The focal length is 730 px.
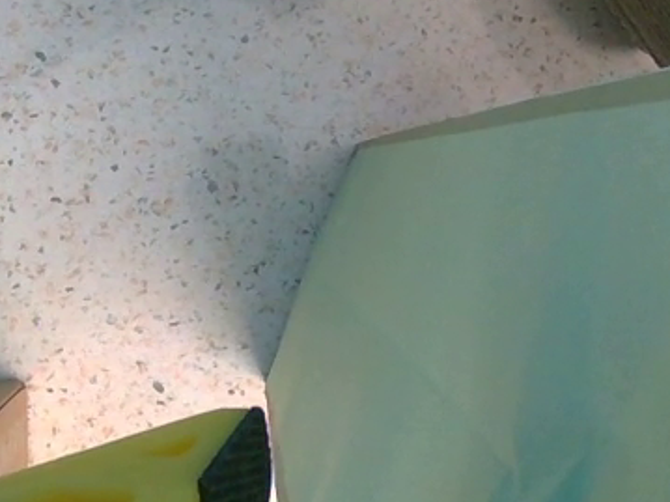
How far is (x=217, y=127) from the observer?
0.306 m

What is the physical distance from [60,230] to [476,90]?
0.604 feet

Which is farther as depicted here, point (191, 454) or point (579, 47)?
point (579, 47)

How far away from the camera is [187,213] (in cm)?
30.8

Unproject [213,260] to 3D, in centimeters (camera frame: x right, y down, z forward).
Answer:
(-5.0, 0.3, 31.2)

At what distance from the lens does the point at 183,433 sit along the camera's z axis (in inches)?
3.38

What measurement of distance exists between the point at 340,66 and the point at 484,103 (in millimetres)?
67

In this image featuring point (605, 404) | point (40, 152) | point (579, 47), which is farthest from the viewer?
point (579, 47)

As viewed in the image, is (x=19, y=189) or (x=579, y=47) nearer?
(x=19, y=189)

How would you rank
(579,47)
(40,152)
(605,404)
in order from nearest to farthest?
(605,404)
(40,152)
(579,47)

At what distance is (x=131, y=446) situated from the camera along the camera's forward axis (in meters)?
0.083

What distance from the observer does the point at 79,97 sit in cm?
29.8

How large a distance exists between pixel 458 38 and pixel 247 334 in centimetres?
15.8

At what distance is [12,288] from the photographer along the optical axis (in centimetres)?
30.4

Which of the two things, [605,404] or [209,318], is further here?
[209,318]

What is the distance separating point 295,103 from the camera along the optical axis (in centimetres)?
30.9

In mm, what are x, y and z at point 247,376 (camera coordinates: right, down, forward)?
(-36, 52, 319)

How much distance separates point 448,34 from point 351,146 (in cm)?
6.7

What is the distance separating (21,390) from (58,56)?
13.2cm

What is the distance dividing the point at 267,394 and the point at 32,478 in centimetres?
22.7

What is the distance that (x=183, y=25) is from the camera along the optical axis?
0.299 metres

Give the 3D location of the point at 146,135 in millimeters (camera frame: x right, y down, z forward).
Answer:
(-76, -48, 303)

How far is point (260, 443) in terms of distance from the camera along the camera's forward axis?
9.5 cm
